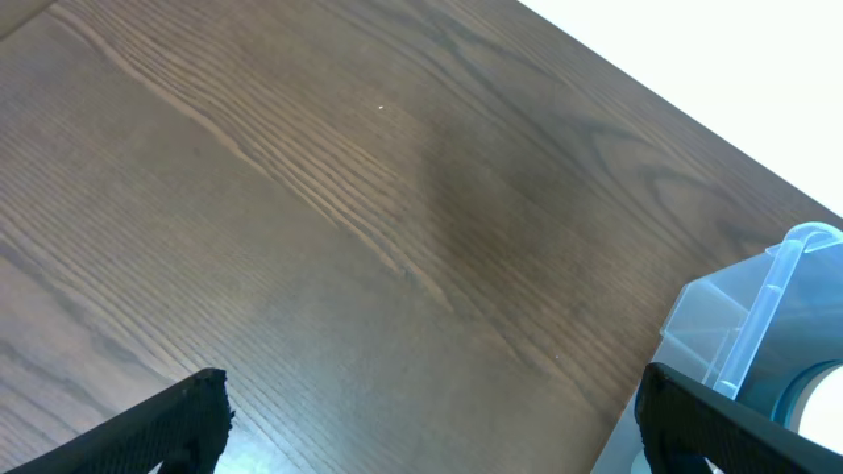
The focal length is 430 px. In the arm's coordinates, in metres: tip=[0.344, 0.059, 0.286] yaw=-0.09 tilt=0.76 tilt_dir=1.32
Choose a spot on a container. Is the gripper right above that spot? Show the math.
Container: at (754, 327)
Going straight down, the gripper lands at: (371, 371)
Gap right in the picture ≈ 0.252 m
Gap up in the picture ≈ 0.031 m
Picture right, in the arm's axes = (cos(yaw), sin(yaw)) = (cos(-0.09), sin(-0.09)) = (0.996, -0.090)
Picture up, in the arm's axes = (-sin(yaw), cos(yaw)) = (0.090, 0.996)
Move = gap right · picture right + gap up · picture up = 0.252 · (0.996, -0.090) + 0.031 · (0.090, 0.996) = (0.254, 0.008) m
New position = tip + move = (0.344, 0.059) + (0.254, 0.008) = (0.598, 0.067) m
Length of the move = √(0.254² + 0.008²) = 0.254 m
Lined up (within 0.02 m)? 0.254 ≥ 0.02, so no
